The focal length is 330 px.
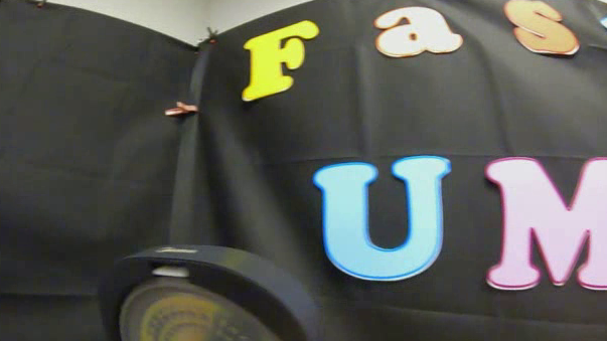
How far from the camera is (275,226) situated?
842 millimetres

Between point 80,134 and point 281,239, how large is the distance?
2.608ft

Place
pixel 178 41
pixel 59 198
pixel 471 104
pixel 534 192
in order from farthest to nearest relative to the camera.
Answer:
1. pixel 178 41
2. pixel 59 198
3. pixel 471 104
4. pixel 534 192

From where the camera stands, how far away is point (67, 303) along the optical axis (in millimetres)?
761

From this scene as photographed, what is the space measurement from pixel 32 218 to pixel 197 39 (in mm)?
1069

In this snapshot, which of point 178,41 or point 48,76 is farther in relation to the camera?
point 178,41

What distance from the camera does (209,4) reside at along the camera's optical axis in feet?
4.483

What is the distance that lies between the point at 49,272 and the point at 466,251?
1.176m

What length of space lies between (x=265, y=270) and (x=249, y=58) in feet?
3.395

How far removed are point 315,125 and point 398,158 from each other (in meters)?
0.261

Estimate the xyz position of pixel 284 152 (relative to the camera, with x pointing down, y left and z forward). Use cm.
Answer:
(-5.9, 5.3, 91.8)

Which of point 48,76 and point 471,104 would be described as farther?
point 48,76

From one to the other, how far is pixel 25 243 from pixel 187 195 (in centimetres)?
56.9

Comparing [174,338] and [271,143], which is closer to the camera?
[174,338]

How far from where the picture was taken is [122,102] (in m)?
1.043

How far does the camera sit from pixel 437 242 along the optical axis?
63.8 cm

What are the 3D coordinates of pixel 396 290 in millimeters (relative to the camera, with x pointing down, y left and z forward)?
(288, -214, 649)

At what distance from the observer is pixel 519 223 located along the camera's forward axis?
21.87 inches

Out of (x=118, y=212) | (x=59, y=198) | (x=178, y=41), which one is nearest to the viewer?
(x=59, y=198)

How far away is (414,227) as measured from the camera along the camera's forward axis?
678mm

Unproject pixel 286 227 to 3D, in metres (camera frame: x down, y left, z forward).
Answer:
(0.172, 0.045, 0.840)

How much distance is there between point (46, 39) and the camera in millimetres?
822

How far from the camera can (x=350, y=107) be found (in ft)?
2.812
